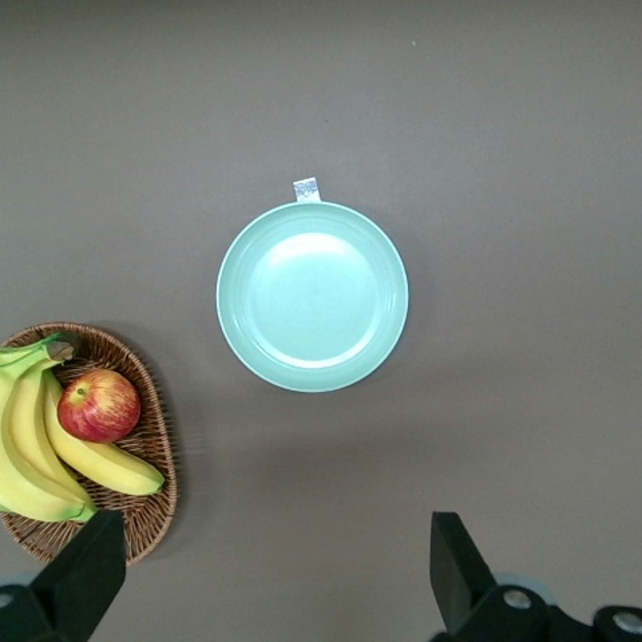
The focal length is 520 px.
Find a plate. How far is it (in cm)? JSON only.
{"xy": [310, 296], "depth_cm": 55.2}
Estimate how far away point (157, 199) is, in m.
0.552
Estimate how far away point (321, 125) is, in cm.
53.9
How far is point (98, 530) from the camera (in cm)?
13.4
